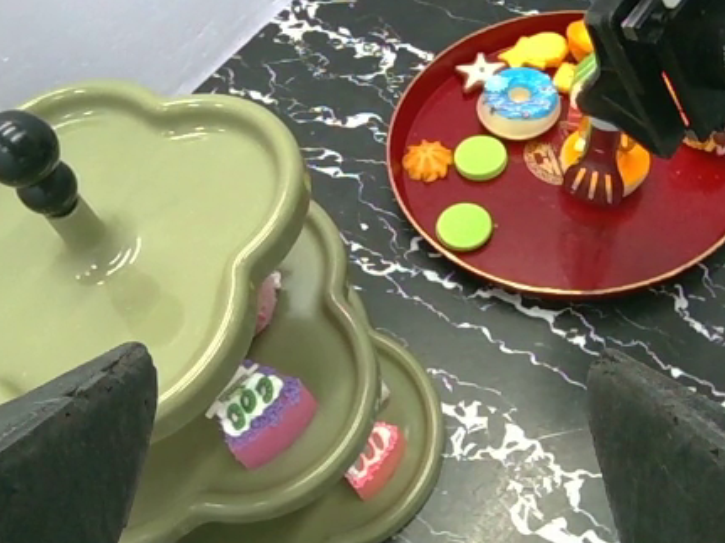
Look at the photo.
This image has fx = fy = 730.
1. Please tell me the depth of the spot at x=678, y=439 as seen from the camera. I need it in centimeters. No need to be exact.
Approximately 10 centimeters.
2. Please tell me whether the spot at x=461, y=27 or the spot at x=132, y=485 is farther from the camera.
The spot at x=461, y=27.
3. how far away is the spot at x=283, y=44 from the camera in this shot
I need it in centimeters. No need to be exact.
Approximately 76 centimeters.
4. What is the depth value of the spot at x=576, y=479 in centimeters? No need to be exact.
Approximately 48 centimeters.
